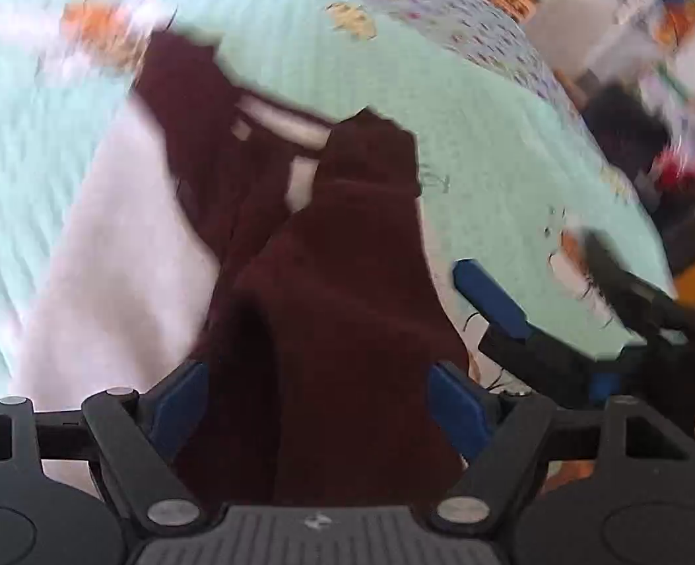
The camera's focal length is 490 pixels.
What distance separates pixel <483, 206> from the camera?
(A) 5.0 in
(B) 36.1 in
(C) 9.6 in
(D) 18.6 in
D
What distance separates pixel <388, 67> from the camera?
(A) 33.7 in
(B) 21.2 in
B
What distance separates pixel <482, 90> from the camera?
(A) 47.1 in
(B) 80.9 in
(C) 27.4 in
C
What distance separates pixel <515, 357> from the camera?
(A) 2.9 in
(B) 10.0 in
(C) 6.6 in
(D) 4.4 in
B
